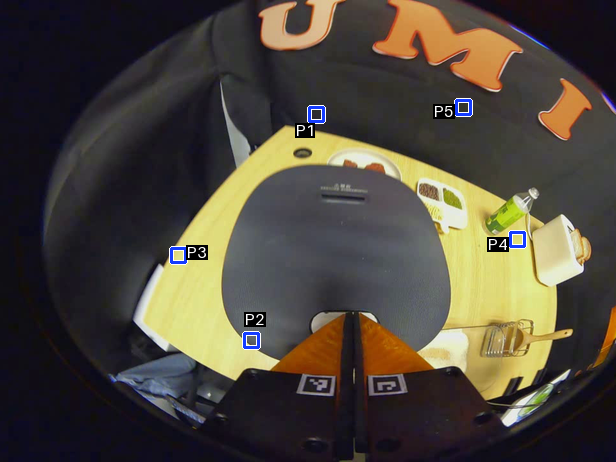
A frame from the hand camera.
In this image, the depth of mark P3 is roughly 38.7 cm.
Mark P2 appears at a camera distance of 14.3 cm.
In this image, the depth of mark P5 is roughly 33.9 cm.
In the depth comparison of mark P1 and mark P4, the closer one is mark P4.
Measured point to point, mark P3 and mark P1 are 66.5 cm apart.
